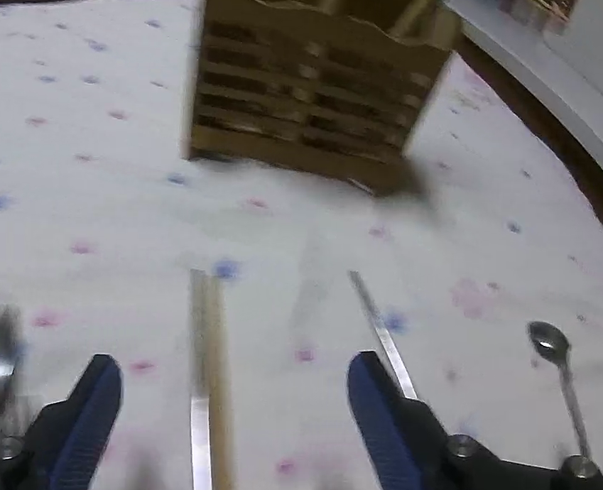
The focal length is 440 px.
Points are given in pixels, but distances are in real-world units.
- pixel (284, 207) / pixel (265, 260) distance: 0.047 m
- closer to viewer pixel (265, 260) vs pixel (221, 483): pixel (221, 483)
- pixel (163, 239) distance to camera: 0.234 m
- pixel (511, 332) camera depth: 0.266 m
